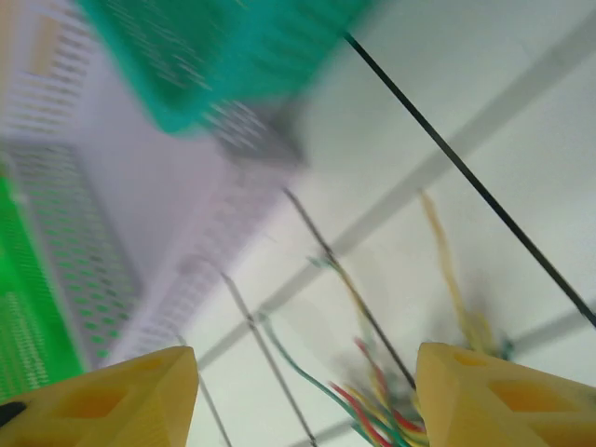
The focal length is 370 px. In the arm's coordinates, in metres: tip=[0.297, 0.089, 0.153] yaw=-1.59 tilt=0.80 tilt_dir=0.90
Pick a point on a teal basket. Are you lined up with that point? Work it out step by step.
Teal basket: at (191, 56)
Spot straight below the gripper: (464, 285)
Error right in the image: about -0.139 m
Error up in the image: about 0.140 m
Image right, in the arm's axes = (cos(yaw), sin(yaw)) = (cos(-1.59), sin(-1.59)) = (-0.019, -1.000)
Image up, in the arm's axes = (-sin(yaw), cos(yaw)) = (1.000, -0.019)
Move = error right * image right + error up * image up = -0.139 * (-0.019, -1.000) + 0.140 * (1.000, -0.019) = (0.143, 0.136) m
Goal = tip + move = (0.297, 0.089) + (0.143, 0.136) = (0.440, 0.225) m
Distance to move = sqrt(0.143^2 + 0.136^2) = 0.197 m
Lined up (within 0.02 m)? 0.197 >= 0.02, so no
